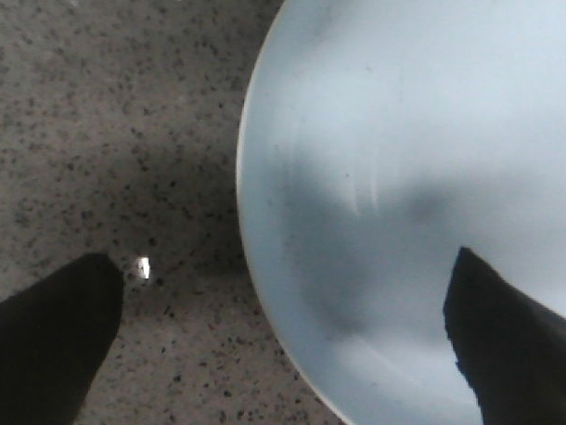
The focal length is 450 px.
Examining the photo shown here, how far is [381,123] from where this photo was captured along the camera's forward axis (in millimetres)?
140

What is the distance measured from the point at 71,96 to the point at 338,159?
0.08m

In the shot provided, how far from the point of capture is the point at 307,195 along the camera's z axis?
13.8 cm

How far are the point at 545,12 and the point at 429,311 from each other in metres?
0.10

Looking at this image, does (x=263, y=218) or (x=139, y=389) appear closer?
(x=263, y=218)

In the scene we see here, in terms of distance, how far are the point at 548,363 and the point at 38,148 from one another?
0.14 metres

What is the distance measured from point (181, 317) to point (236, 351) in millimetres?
21

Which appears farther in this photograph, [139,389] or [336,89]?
[139,389]

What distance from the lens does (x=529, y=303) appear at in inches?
3.16

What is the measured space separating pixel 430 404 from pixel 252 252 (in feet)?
0.24

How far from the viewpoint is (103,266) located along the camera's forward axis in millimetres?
92

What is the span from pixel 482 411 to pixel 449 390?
0.202 ft

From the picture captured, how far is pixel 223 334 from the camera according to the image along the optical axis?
0.494 ft

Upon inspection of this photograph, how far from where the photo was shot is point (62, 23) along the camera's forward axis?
0.14m

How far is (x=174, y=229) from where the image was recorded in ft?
0.48

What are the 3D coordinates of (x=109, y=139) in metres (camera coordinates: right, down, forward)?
(-0.054, -0.023, 0.142)

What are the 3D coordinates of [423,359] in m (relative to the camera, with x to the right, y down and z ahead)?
(0.045, 0.047, 0.148)

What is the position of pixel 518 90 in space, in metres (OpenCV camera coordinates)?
(0.072, -0.037, 0.138)

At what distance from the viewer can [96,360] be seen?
91 millimetres

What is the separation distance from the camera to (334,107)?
5.30 inches
